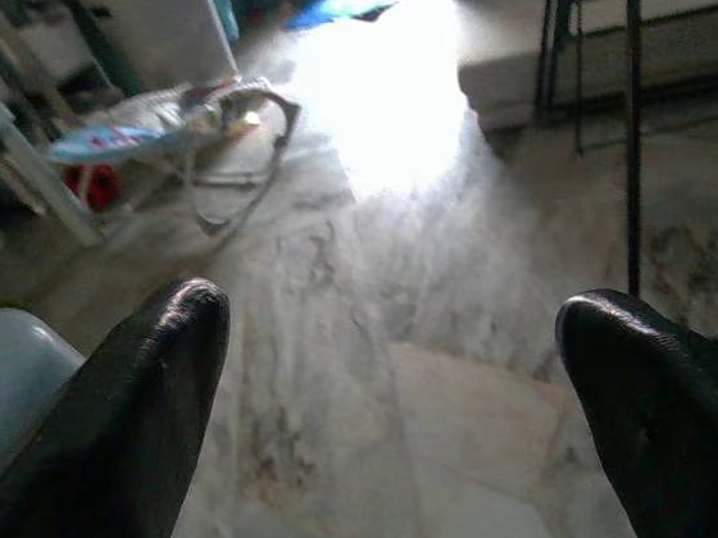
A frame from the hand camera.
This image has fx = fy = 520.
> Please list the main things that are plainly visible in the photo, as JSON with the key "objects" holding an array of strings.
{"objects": ["two gripper fingers", "marbled stone floor", "bright patch of light on the floor", "object with a curved pale frame", "thin dark vertical legs or poles", "blue item in the background"]}
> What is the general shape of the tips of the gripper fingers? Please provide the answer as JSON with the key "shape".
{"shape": "rounded"}
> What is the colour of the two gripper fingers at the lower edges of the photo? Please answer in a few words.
Black
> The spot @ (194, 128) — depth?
I'd estimate 1.269m.
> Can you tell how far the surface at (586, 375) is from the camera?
It's about 0.090m away.
